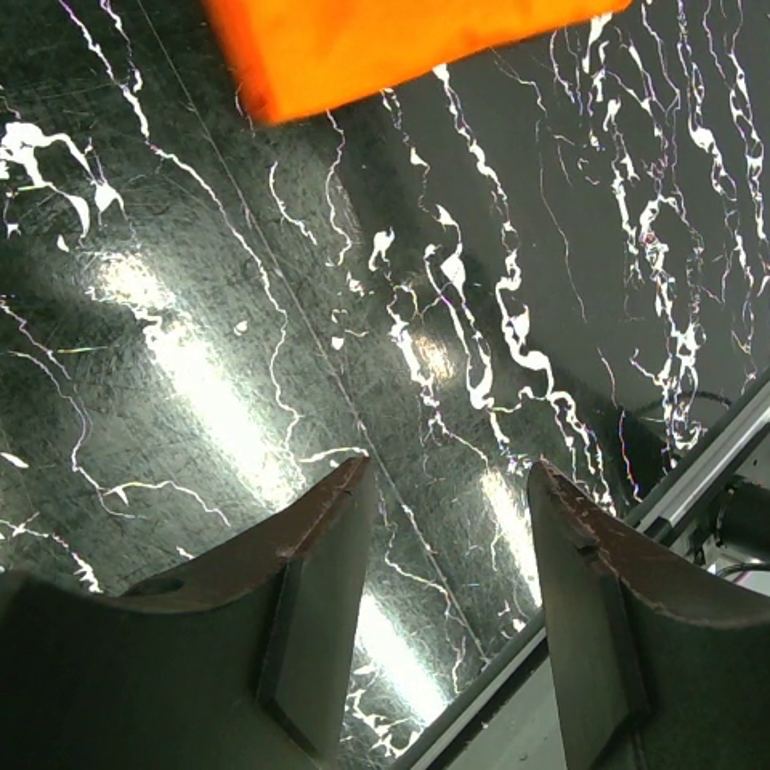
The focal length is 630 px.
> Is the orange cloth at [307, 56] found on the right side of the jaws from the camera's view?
Nope.
